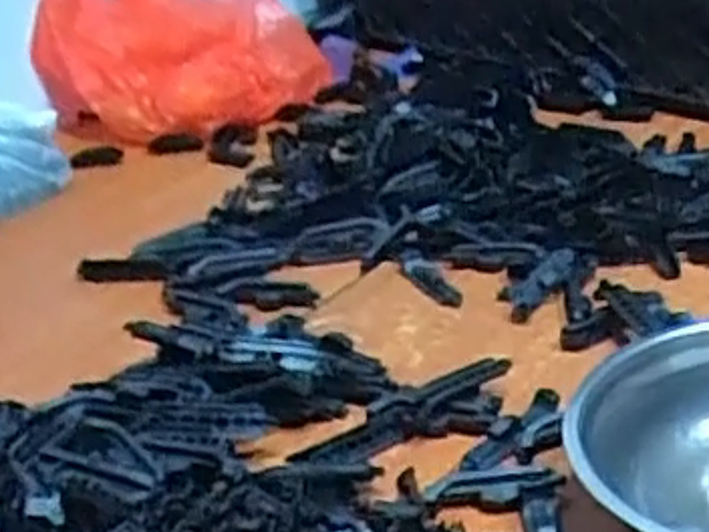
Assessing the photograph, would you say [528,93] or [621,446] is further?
[528,93]

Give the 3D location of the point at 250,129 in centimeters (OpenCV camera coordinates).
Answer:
(-10.4, -13.8, 116.9)

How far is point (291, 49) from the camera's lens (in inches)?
51.96

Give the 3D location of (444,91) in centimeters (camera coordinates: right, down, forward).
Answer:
(10.6, -20.6, 133.5)

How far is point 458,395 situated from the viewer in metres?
0.663

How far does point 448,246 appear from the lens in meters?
0.862

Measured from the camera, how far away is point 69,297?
0.924 metres

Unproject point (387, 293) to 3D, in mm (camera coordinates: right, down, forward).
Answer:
(25, 20, 840)

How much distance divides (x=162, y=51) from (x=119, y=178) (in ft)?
0.696

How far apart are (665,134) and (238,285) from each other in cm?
44.3

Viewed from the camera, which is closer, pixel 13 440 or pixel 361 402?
pixel 13 440

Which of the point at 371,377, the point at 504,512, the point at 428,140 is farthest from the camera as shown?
the point at 428,140

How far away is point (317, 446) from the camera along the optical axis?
66.0 cm

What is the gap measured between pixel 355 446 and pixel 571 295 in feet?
0.687

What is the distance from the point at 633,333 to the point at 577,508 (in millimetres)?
177

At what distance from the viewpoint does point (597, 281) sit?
785 millimetres

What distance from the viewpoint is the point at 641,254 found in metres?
0.815

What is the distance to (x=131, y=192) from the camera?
1.121 meters

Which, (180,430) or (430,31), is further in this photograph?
(430,31)

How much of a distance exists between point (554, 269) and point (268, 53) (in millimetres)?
604

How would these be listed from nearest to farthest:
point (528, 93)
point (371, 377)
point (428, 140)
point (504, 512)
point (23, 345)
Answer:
1. point (504, 512)
2. point (371, 377)
3. point (23, 345)
4. point (428, 140)
5. point (528, 93)

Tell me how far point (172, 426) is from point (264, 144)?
1.732 ft

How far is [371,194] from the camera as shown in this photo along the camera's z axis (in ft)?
3.040
